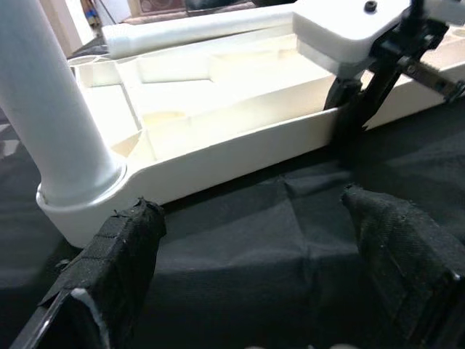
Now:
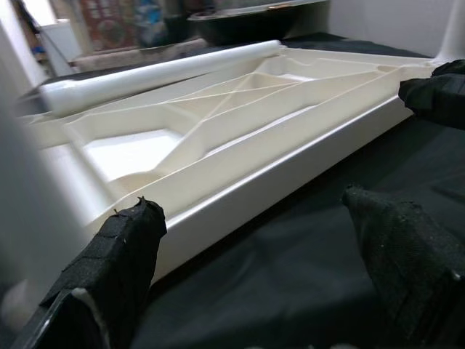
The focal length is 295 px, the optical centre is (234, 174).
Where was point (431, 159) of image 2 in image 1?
out of view
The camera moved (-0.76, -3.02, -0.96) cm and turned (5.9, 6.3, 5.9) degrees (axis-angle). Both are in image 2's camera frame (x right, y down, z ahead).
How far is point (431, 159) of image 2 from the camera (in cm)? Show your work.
Match in image 1: out of view, so can't triangulate
Depth by eye ≈ 26.0 cm
